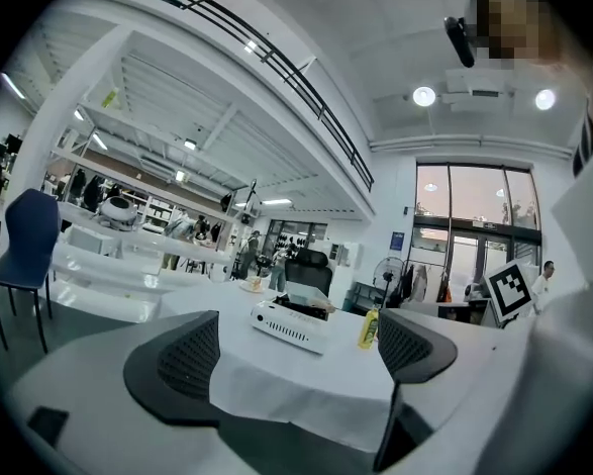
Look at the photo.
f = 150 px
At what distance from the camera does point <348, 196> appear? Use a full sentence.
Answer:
In camera coordinates, point <348, 196> has a depth of 2.97 meters.
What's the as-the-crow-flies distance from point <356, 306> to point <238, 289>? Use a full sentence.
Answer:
The direct distance between point <356, 306> and point <238, 289> works out to 3.57 meters.
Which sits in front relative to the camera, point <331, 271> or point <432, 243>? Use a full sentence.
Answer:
When point <331, 271> and point <432, 243> are compared by distance to the camera, the closer is point <331, 271>.
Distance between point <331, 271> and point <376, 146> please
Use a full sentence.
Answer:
distance from point <331, 271> to point <376, 146> is roughly 4.60 meters
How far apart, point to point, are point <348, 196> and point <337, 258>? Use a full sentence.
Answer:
Between point <348, 196> and point <337, 258>, the distance is 1.65 meters.
